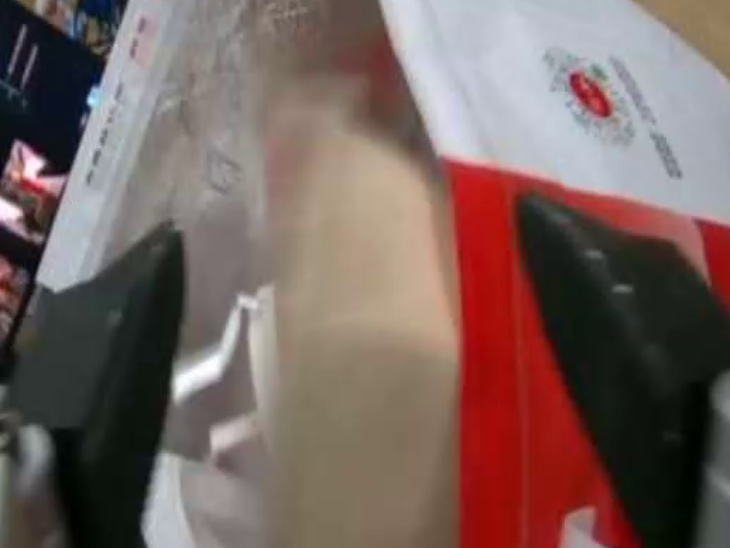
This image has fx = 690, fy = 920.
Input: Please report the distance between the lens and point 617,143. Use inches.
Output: Approximately 11.1in.
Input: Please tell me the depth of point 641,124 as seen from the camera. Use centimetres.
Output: Approximately 30.3cm.
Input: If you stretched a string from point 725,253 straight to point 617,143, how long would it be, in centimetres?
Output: Approximately 5.5cm.
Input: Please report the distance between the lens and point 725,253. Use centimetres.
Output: Approximately 29.0cm.
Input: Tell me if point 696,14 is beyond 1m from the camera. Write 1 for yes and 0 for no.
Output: 0
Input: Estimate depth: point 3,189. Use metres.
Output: Approximately 1.229m.
